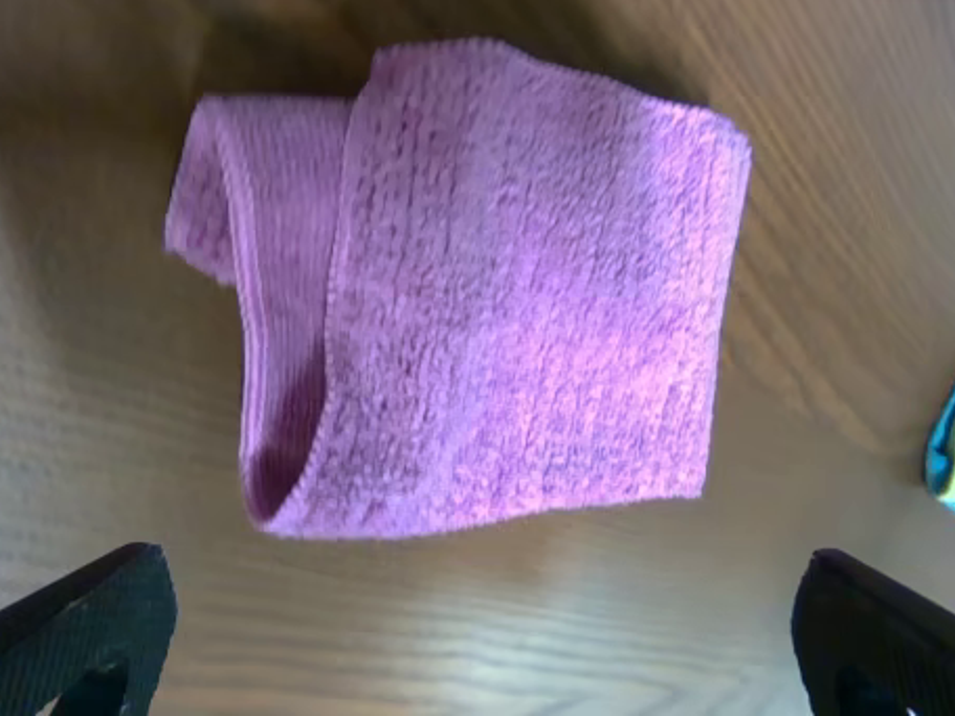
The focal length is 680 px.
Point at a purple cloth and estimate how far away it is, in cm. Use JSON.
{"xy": [463, 227], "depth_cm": 15.0}
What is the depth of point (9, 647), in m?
0.064
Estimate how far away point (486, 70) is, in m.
0.140
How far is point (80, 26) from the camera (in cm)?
13.3
